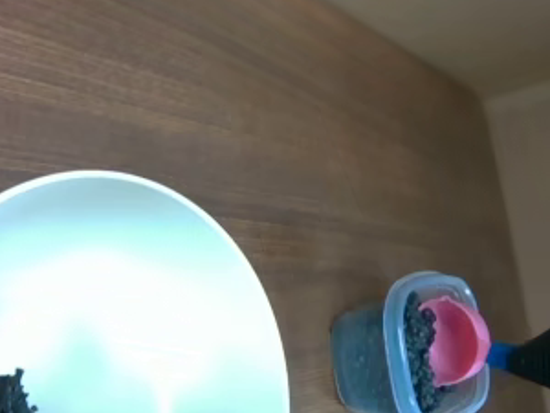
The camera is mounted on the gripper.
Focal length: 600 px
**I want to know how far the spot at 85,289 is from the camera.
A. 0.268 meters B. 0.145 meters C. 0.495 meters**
A.

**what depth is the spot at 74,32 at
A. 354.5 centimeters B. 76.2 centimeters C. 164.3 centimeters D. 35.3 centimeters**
D.

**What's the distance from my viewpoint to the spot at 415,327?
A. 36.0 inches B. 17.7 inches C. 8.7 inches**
B.

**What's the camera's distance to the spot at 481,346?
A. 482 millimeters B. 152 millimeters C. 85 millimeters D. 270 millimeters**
A.

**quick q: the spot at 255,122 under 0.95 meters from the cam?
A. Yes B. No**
A.

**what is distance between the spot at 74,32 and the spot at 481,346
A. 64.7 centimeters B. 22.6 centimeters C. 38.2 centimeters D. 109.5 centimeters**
C.

